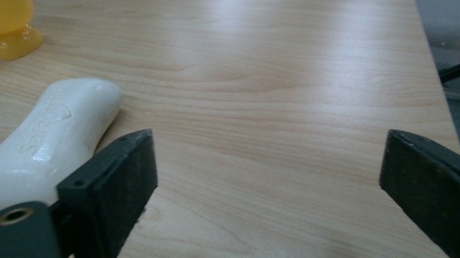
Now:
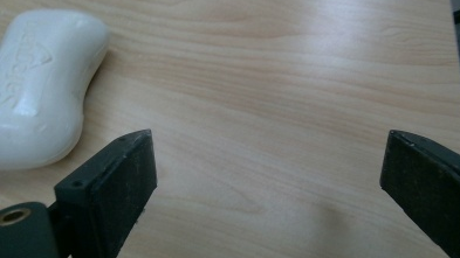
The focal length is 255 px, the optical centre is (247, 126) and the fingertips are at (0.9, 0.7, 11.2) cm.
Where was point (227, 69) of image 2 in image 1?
[224, 120]
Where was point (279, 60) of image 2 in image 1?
[271, 109]
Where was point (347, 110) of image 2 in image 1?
[337, 150]
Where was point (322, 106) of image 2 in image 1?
[313, 148]
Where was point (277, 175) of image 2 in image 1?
[269, 214]
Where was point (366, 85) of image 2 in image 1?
[356, 127]
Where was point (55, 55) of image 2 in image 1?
[74, 112]
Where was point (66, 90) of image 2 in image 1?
[79, 141]
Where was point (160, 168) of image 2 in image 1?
[156, 211]
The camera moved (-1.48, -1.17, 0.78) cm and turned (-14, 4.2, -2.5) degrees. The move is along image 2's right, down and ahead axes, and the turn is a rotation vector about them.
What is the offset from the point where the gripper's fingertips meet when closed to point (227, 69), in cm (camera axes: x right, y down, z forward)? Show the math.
In image 1: (224, 120)
Lens distortion: small
With the camera's turn undone = (224, 120) rotated by (14, -4.2, 2.5) degrees = (205, 54)
Shift in x = 205 - 227 = -22 px
Pixels from centre = 205 - 247 = -42 px
Depth = (focal length * move right - pixels from centre * move ahead) / shift = (255 * (-1.48) - (-42) * 0.78) / (-22) = (-377.4 - (-32.76)) / (-22) = -344.64 / (-22) = 15.7 cm
Right of the camera = (x - centre x) * depth / focal length = (227 - 247) * 15.7 / 255 = -1.2 cm
Down from the camera = (y - centre y) * depth / focal length = (69 - 126) * 15.7 / 255 = -3.5 cm
Offset = (right, down, depth) - fingertips = (-1.2, -3.5, 15.7) - (0.9, 0.7, 11.2) = (-2.1, -4.2, 4.5) cm
Is that point where the fingertips would close? no
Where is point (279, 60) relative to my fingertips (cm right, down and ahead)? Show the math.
In image 1: (271, 109)
Lens distortion: small
With the camera's turn undone = (271, 109) rotated by (14, -4.2, 2.5) degrees = (255, 45)
Shift in x = 255 - 279 = -24 px
Pixels from centre = 255 - 247 = 8 px
Depth = (focal length * move right - pixels from centre * move ahead) / shift = (255 * (-1.48) - 8 * 0.78) / (-24) = (-377.4 - 6.24) / (-24) = -383.64 / (-24) = 16.0 cm
Right of the camera = (x - centre x) * depth / focal length = (279 - 247) * 16.0 / 255 = 2.0 cm
Down from the camera = (y - centre y) * depth / focal length = (60 - 126) * 16.0 / 255 = -4.1 cm
Offset = (right, down, depth) - fingertips = (2.0, -4.1, 16.0) - (0.9, 0.7, 11.2) = (1.1, -4.8, 4.8) cm
Is that point where the fingertips would close? no
